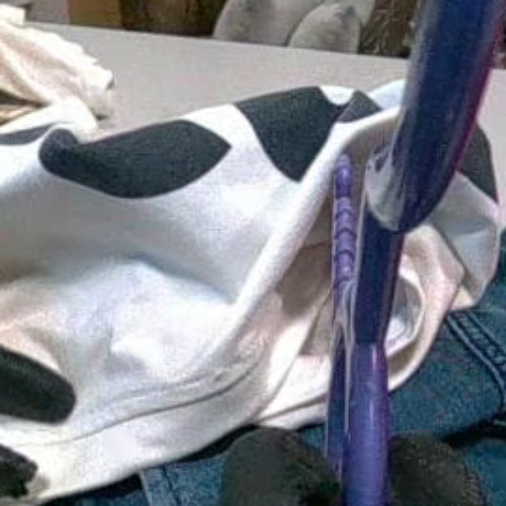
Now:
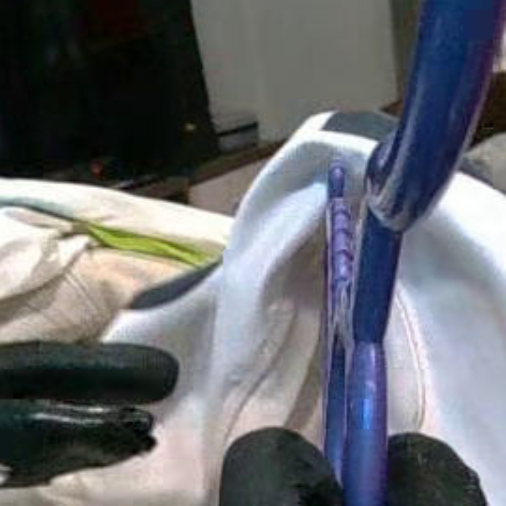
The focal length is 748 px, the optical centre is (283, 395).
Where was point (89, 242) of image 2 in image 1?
out of view
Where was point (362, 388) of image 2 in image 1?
moved
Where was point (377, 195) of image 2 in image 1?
on the gripper
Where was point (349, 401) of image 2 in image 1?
on the gripper
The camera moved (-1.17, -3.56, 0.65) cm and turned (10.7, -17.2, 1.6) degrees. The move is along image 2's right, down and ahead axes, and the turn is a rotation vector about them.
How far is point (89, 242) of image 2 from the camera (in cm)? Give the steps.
Same point in image 1: out of view, so can't triangulate
Depth ~ 61.8 cm
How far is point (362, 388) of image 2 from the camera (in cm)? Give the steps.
Same point in image 1: it moved, so can't triangulate
Depth ~ 8.9 cm
